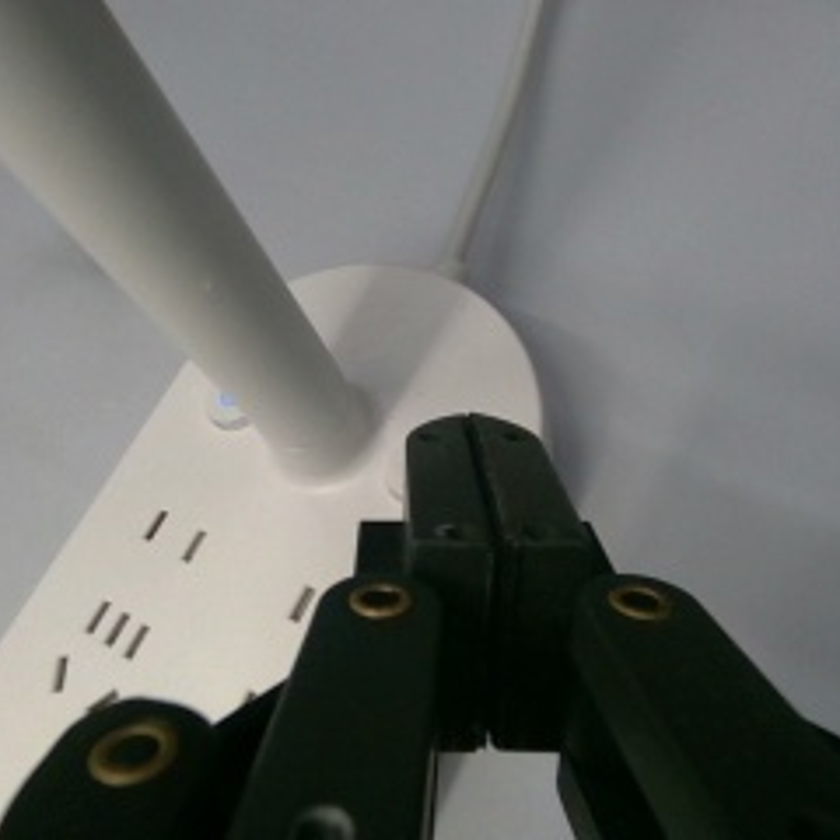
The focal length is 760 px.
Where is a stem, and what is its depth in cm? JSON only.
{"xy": [120, 194], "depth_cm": 9.9}
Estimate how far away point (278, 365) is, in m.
0.14
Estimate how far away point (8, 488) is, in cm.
24.0
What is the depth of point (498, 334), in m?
0.18
